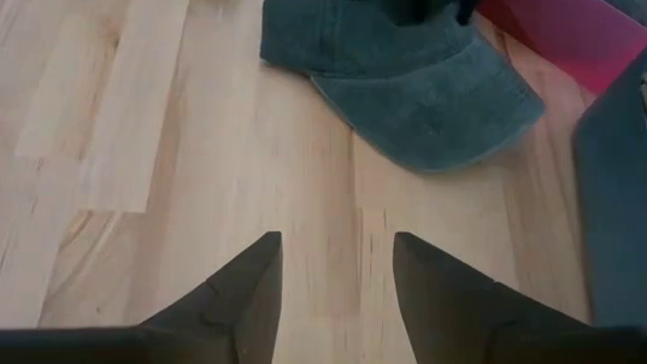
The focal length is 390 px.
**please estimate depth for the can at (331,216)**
I'd need a view that shows the can, and this one doesn't.

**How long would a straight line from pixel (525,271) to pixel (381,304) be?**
My estimate is 10.6 cm.

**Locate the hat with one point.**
(435,101)

